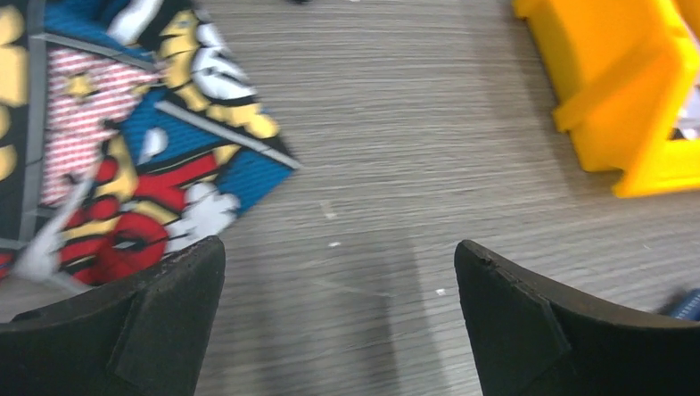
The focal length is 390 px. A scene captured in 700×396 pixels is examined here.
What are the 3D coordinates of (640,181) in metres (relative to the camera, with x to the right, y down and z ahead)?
(0.142, -0.008, 0.187)

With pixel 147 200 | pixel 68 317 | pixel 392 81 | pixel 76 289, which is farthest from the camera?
pixel 392 81

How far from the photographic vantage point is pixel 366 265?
0.594 ft

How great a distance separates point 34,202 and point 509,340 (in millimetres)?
181

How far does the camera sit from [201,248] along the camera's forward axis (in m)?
0.130

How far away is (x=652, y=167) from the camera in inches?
7.21

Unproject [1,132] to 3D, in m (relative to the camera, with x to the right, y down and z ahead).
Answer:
(-0.143, -0.027, 0.154)

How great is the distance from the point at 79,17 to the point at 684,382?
9.09 inches

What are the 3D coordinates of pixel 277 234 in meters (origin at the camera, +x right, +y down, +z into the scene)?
(-0.034, 0.017, 0.179)

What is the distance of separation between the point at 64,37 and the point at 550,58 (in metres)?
0.265

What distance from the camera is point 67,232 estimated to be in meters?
0.152

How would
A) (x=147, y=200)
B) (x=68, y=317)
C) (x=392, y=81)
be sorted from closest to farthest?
(x=68, y=317) → (x=147, y=200) → (x=392, y=81)

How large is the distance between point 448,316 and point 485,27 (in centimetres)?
19.2

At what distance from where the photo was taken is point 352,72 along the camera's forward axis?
22.3cm

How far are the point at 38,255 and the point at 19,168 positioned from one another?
0.039 m

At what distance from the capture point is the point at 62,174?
0.164 meters

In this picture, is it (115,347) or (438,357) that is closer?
(115,347)

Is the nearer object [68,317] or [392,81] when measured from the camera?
[68,317]

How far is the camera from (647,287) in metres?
0.203

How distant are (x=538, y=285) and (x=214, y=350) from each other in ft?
0.412

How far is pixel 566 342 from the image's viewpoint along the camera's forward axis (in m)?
0.075

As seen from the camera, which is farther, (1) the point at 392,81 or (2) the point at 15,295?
(1) the point at 392,81

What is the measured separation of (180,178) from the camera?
6.91 inches
